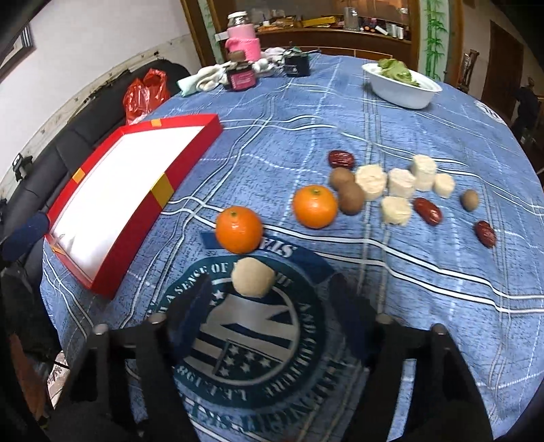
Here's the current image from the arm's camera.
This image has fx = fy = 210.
The z-distance from the camera to the surface at column 267, row 66 is 14 in.
Comparing the surface at column 418, row 258 and the surface at column 185, row 154, the more distant object is the surface at column 185, row 154.
The distance from the camera to the surface at column 222, row 287 comes out to 5 in.
The estimated depth of the surface at column 296, row 233 from the camera is 6 in.
The surface at column 296, row 233 lies at a distance from the surface at column 267, row 66 of about 16 in.
The camera is separated from the surface at column 352, row 394 by 3 in.
A string stretched from the surface at column 418, row 258 to the surface at column 352, row 394 would measure 4 in.
